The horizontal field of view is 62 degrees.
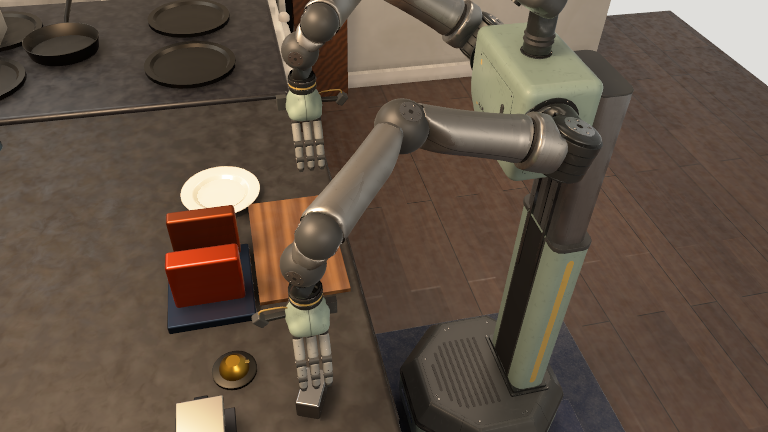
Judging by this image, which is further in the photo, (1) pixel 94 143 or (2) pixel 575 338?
(2) pixel 575 338

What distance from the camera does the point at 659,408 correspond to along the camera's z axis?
238.2 cm

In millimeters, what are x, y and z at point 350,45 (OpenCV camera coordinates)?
(-204, -1036, 3856)

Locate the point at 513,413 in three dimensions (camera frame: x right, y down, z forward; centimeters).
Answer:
(42.1, 64.2, 206.3)

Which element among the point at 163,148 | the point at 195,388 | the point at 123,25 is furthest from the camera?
the point at 123,25

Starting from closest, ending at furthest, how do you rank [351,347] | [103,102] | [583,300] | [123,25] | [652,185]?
[351,347] < [103,102] < [123,25] < [583,300] < [652,185]

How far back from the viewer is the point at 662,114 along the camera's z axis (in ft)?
12.770

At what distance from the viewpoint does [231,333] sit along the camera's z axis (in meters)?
1.451

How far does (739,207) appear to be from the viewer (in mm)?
3261

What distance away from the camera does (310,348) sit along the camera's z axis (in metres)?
1.116

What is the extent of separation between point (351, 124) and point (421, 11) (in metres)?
2.240

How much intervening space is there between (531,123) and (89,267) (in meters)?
1.129

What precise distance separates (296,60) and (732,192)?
2.904 metres

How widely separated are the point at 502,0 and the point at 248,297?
301.9 cm

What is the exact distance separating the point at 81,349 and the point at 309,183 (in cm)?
74.9

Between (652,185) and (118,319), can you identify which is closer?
(118,319)

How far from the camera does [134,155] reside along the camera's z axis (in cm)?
192.9

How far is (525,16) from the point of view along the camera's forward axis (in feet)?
13.143

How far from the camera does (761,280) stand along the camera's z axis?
288.6cm

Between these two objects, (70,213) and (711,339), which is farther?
(711,339)

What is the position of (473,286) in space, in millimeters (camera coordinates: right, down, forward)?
(396, 312, 2805)

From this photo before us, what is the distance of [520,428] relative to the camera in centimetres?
204.7

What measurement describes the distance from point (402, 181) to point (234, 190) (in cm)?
161.0
